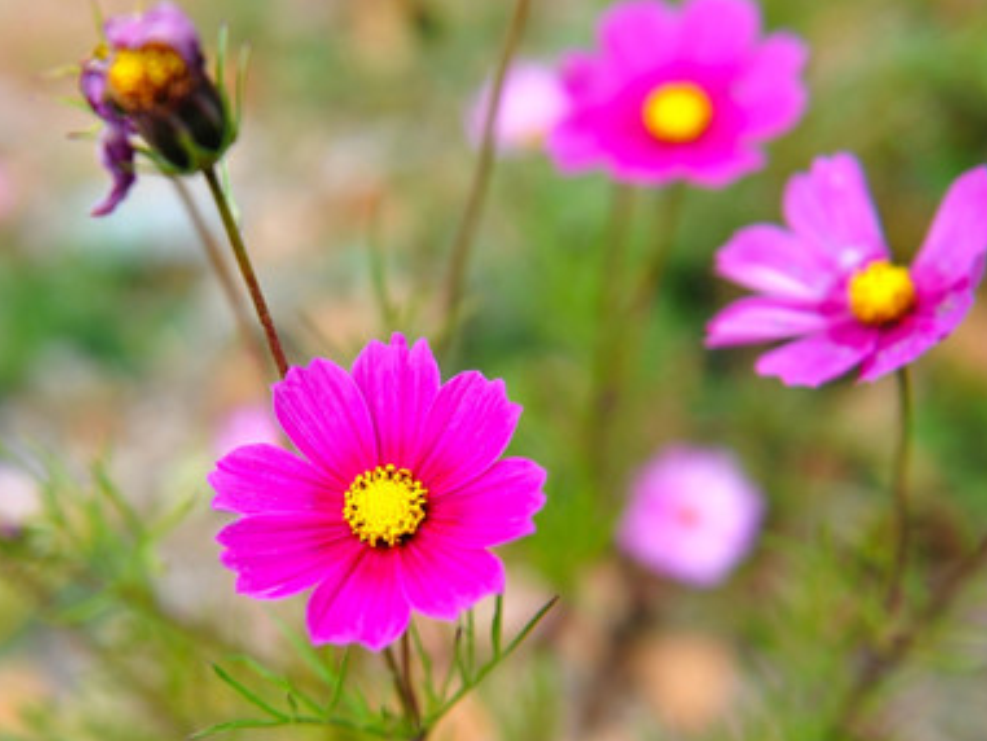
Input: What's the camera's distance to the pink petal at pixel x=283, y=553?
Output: The pink petal at pixel x=283, y=553 is at a depth of 24.6 cm.
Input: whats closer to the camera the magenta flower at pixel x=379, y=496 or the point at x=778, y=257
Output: Comparing the magenta flower at pixel x=379, y=496 with the point at x=778, y=257, the nearer to the camera is the magenta flower at pixel x=379, y=496.
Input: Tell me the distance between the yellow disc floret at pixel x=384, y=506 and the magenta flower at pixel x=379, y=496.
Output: Measured in 3D, the distance from the yellow disc floret at pixel x=384, y=506 to the magenta flower at pixel x=379, y=496 is 0.2 cm.
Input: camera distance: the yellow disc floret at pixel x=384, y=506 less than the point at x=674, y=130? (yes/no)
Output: yes
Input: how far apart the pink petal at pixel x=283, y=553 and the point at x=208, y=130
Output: The actual distance between the pink petal at pixel x=283, y=553 and the point at x=208, y=130 is close to 7.4 cm.
